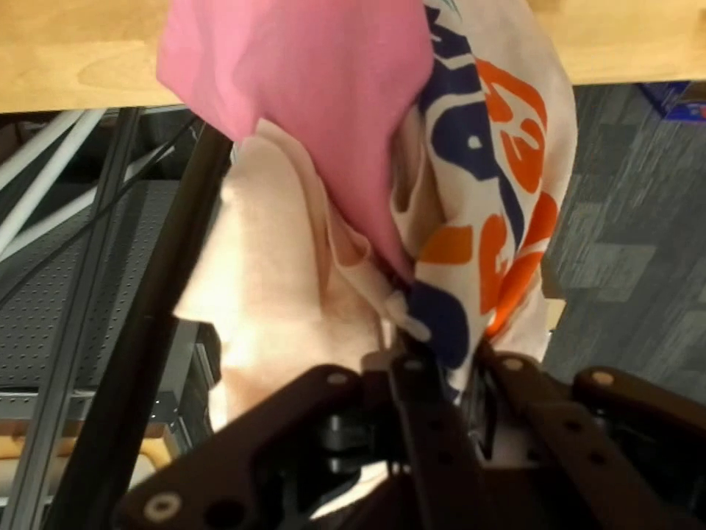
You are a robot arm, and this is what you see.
From where the picture was taken, the spot at pixel (121, 205) is about 137 cm away.
Depth comparison of the spot at pixel (414, 125) and the spot at pixel (233, 491): the farther is the spot at pixel (414, 125).
Between the spot at pixel (189, 132) and the spot at pixel (276, 435), the object deeper in the scene is the spot at pixel (189, 132).
Measured from the camera, the spot at pixel (381, 274) is 16 cm away.
The z-distance from the camera to the spot at pixel (190, 414) is 109 cm.
